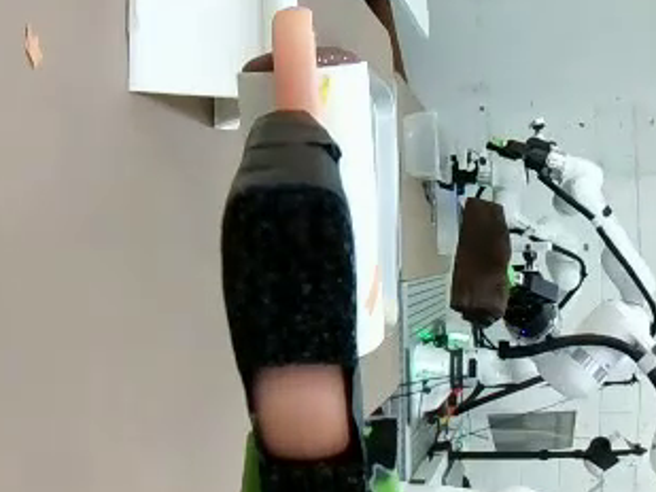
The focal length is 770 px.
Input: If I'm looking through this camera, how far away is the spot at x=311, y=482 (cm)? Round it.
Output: Somewhere near 11 centimetres.
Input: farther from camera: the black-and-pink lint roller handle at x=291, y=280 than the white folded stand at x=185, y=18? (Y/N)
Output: N.
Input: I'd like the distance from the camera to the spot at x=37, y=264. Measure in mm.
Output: About 367 millimetres.
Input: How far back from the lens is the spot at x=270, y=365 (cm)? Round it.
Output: Roughly 10 centimetres from the viewpoint.
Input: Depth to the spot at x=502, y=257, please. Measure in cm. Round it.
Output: 108 centimetres from the camera.
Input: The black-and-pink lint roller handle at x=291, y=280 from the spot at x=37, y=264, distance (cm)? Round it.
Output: The distance is about 30 centimetres.
